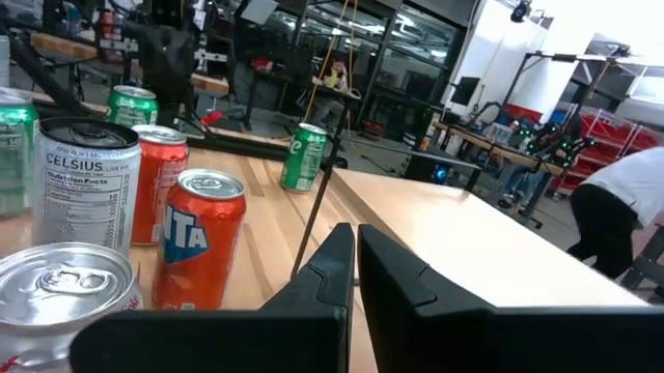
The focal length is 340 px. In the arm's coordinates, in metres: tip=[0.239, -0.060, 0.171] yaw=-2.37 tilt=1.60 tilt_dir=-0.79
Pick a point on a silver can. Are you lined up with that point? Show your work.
Silver can: at (86, 149)
Going straight down, the gripper lands at: (319, 354)
Error right in the image ≈ -0.148 m
Error up in the image ≈ 0.093 m
Image right, in the arm's axes = (cos(yaw), sin(yaw)) = (cos(-2.37), sin(-2.37)) = (-0.717, -0.697)
Image up, in the arm's axes = (-sin(yaw), cos(yaw)) = (0.697, -0.717)
Move = error right × image right + error up × image up = -0.148 × (-0.717, -0.697) + 0.093 × (0.697, -0.717) = (0.171, 0.036) m
New position = tip + move = (0.239, -0.060) + (0.171, 0.036) = (0.410, -0.024) m
Length of the move = √(0.171² + 0.036²) = 0.175 m
Lined up (within 0.02 m)? 0.175 ≥ 0.02, so no
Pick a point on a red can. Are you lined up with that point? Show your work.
Red can: at (205, 205)
Going straight down, the gripper lands at: (319, 354)
Error right in the image ≈ -0.088 m
Error up in the image ≈ 0.142 m
Image right, in the arm's axes = (cos(yaw), sin(yaw)) = (cos(-2.37), sin(-2.37)) = (-0.717, -0.697)
Image up, in the arm's axes = (-sin(yaw), cos(yaw)) = (0.697, -0.717)
Move = error right × image right + error up × image up = -0.088 × (-0.717, -0.697) + 0.142 × (0.697, -0.717) = (0.162, -0.040) m
New position = tip + move = (0.239, -0.060) + (0.162, -0.040) = (0.401, -0.100) m
Length of the move = √(0.162² + (-0.040)²) = 0.167 m
Lined up (within 0.02 m)? 0.167 ≥ 0.02, so no
